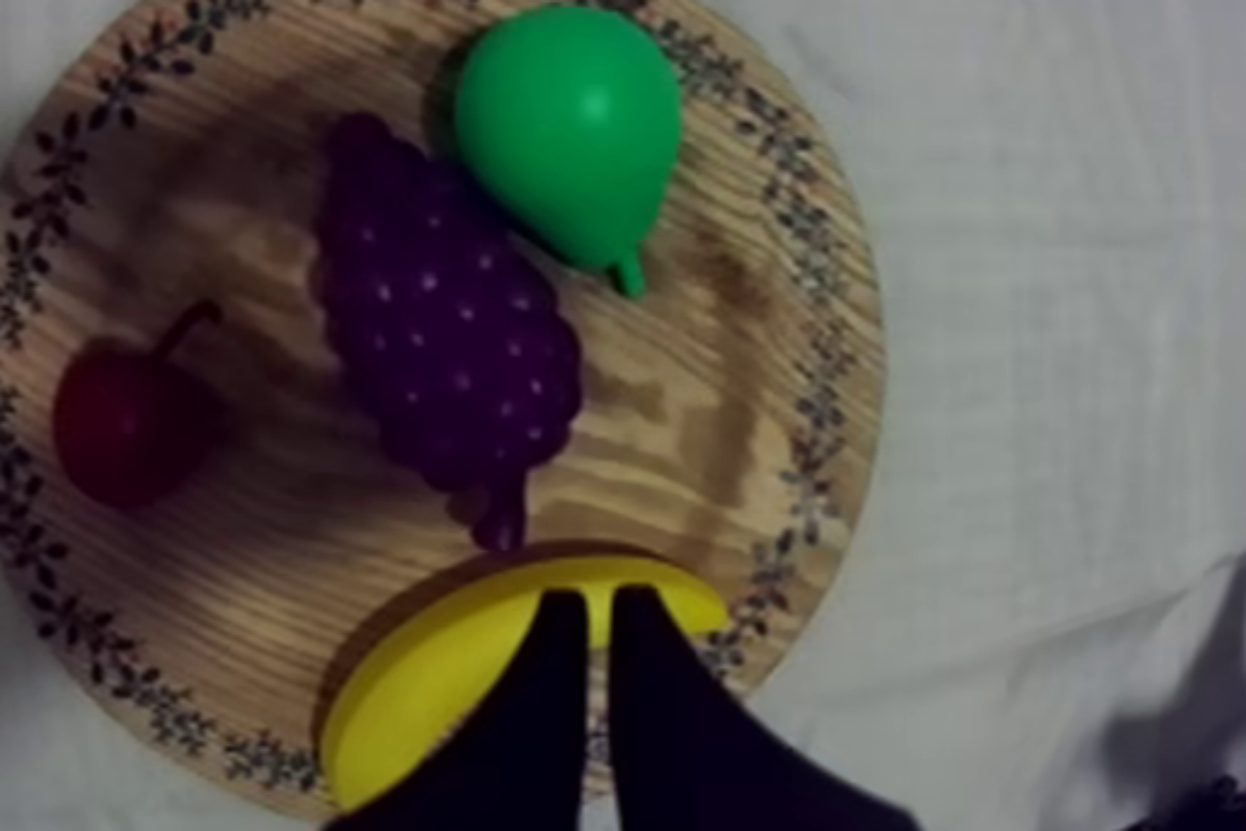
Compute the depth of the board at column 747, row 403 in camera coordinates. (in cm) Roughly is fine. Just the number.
33

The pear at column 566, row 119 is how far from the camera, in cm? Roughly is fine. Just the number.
25

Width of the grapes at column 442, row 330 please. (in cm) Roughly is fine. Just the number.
7

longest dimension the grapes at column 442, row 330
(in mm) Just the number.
111

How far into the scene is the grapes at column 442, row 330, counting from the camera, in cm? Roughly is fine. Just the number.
26

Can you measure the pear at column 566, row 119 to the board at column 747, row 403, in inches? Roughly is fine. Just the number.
5

